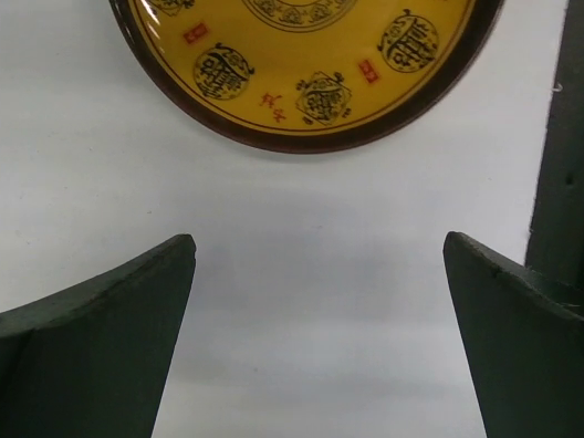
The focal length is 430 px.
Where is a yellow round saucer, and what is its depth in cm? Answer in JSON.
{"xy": [317, 56], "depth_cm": 17.2}
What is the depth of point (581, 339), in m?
0.069
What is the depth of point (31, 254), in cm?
21.8
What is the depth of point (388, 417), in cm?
22.9
